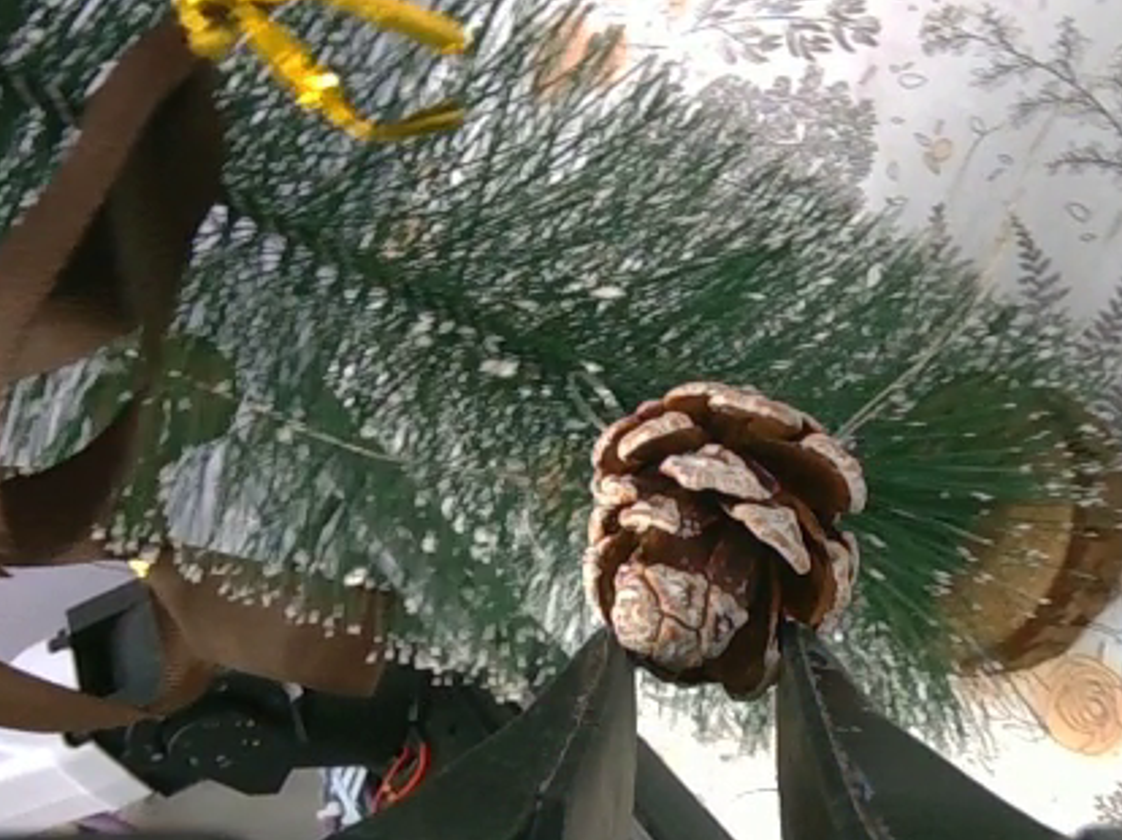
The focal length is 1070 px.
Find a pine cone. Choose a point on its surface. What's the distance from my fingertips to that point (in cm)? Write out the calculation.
Where the fingertips would meet: pixel (700, 659), depth ~ 14.9 cm
Pine cone: pixel (716, 535), depth ~ 13.2 cm
Forward = object depth - fingertip depth = 13.2 - 14.9 = -1.7 cm
Right of the fingertips ~ 0.2 cm
Down from the fingertips ~ -1.8 cm
Distance = sqrt(forward**2 + right**2 + down**2) = sqrt((-1.7)**2 + 0.2**2 + (-1.8)**2) = 2.5 cm
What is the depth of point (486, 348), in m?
0.16
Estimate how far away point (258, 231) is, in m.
0.15
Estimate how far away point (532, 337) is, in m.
0.17
